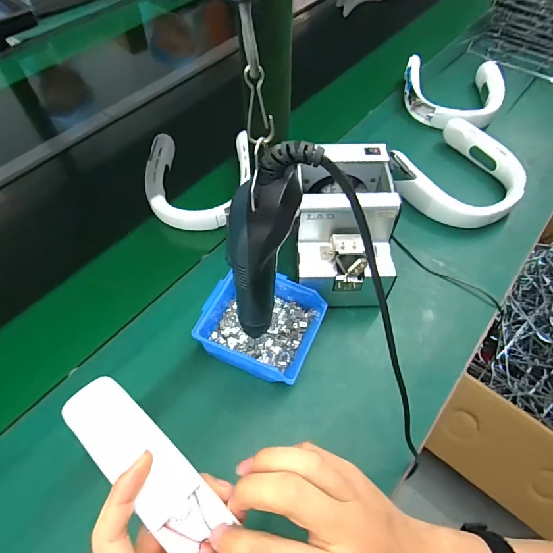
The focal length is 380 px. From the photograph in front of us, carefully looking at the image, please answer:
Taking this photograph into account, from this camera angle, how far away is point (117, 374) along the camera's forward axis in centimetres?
49.4

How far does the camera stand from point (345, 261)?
481 mm

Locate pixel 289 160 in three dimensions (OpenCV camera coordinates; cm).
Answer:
(0.7, -6.0, 19.6)

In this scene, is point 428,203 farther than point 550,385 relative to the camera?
No

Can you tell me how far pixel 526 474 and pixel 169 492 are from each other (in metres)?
1.11

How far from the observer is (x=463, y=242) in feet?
2.06

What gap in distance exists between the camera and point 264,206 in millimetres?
216

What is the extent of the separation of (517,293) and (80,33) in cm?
154.1

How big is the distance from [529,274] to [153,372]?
1.15 meters

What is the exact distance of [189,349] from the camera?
518 mm

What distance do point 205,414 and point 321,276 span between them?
22.4 cm

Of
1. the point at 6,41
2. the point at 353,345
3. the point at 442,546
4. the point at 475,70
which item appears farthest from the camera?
the point at 6,41

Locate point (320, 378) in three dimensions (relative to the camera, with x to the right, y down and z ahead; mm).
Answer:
(56, 131, 488)

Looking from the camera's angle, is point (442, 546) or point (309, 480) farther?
point (442, 546)

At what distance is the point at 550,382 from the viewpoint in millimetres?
1054

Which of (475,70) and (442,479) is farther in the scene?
(442,479)

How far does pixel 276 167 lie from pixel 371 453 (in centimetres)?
37.1

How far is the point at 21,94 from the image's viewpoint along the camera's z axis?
3.585ft

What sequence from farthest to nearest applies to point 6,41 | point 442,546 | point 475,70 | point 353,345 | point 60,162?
point 60,162, point 6,41, point 475,70, point 353,345, point 442,546

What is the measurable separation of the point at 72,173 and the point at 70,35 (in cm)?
42.5

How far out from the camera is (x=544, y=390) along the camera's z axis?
1059mm

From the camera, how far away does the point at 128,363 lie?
0.51 meters

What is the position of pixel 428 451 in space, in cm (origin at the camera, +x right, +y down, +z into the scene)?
(44.8, 51.8, 112.3)
